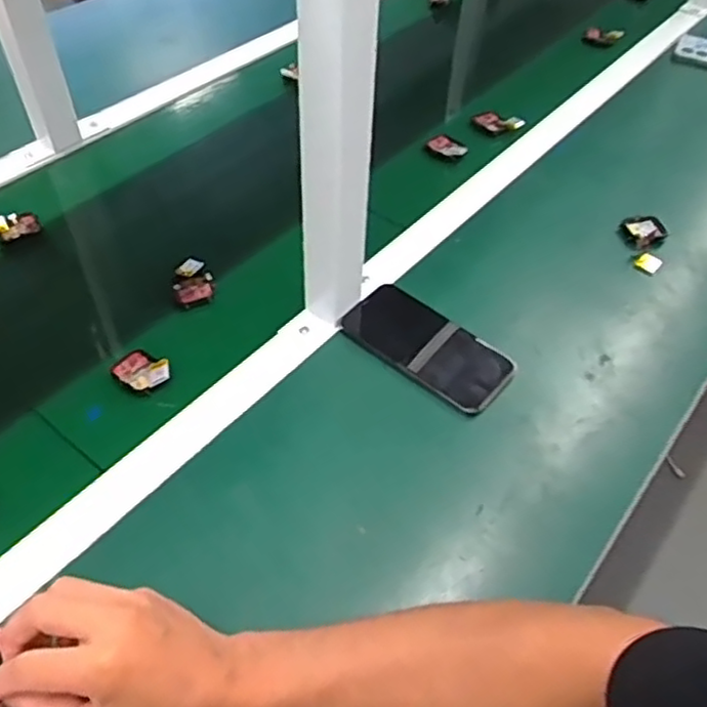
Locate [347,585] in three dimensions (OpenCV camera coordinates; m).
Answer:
(-0.004, 0.168, 0.493)

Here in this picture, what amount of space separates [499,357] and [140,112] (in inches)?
20.69

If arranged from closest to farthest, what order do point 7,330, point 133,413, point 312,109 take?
point 312,109 < point 133,413 < point 7,330

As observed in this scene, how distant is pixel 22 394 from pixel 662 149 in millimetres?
1165

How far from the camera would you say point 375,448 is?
56.0 cm

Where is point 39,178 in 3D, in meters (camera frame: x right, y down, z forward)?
(-0.390, -0.217, 0.845)

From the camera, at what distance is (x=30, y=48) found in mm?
715

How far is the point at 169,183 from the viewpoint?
0.902 meters

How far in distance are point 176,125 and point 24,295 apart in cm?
57.2

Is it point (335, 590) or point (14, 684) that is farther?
point (335, 590)

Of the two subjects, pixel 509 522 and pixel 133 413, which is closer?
pixel 509 522

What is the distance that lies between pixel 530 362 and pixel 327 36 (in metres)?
0.329

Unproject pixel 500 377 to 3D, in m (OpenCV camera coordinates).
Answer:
(0.131, 0.021, 0.605)

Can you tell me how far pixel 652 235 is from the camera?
714 mm

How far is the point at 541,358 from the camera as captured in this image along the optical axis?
24.50 inches

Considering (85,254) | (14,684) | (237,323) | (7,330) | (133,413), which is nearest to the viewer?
(14,684)

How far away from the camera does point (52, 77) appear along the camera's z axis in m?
0.743

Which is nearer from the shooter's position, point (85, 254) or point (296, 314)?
point (296, 314)

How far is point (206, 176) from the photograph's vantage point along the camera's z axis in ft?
2.969

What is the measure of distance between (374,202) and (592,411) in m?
0.359

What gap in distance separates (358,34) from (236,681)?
0.411m

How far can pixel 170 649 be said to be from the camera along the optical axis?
37.9cm

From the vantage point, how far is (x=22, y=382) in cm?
127.7
